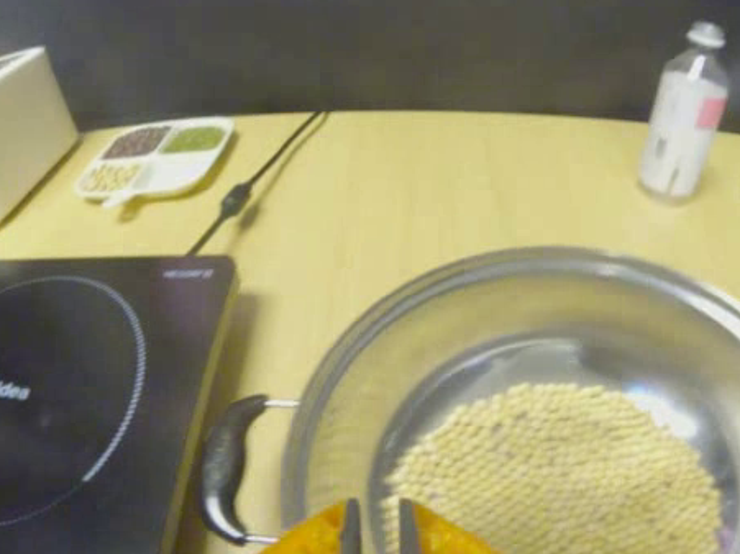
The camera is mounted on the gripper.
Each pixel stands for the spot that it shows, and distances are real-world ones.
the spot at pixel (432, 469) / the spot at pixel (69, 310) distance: 0.264 metres
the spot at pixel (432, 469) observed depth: 0.278 metres
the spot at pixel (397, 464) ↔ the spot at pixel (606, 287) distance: 0.171 metres
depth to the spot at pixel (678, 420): 0.279 metres
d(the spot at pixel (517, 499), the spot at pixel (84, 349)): 0.279 metres
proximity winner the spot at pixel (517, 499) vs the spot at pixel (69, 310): The spot at pixel (517, 499)
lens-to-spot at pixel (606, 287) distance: 0.295 metres
